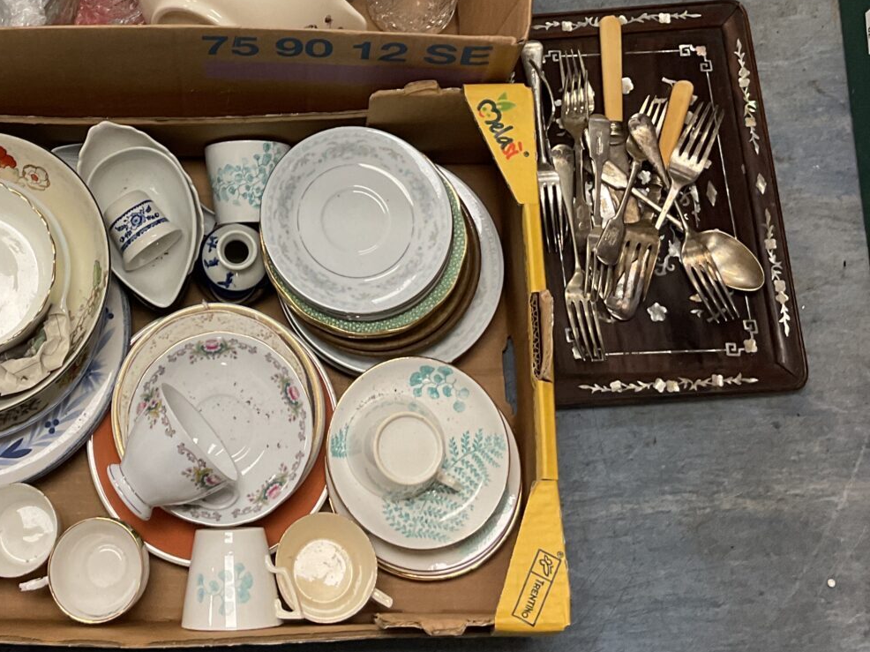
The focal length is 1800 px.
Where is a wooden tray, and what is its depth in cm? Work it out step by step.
Pixel: (719, 204)
Edge pixels: (674, 6), (700, 396)
Apparent span = √((700 − 674)² + (396 − 6)²) = 391 px
Actual span ≈ 28.6 cm
Depth = focal length × actual span / apparent span = 1800 × 28.6 / 391 = 131.7 cm
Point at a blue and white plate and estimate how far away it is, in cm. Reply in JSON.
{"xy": [34, 434], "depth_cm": 120.1}
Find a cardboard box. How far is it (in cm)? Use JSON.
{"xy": [12, 615], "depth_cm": 119.1}
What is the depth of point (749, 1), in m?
1.415
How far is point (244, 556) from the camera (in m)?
1.155
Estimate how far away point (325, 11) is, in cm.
119.5
